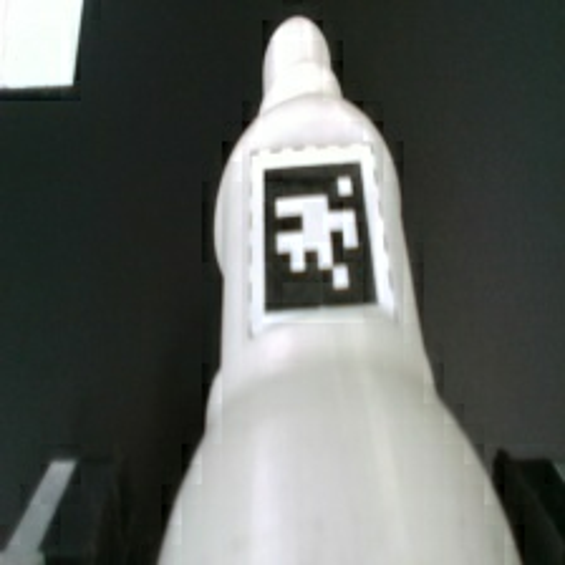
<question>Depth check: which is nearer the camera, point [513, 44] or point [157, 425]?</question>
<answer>Point [157, 425]</answer>
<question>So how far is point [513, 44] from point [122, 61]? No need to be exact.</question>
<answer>About 14 cm</answer>
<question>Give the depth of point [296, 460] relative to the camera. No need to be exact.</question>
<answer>About 5 cm</answer>
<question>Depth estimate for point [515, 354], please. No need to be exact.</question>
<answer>About 12 cm</answer>
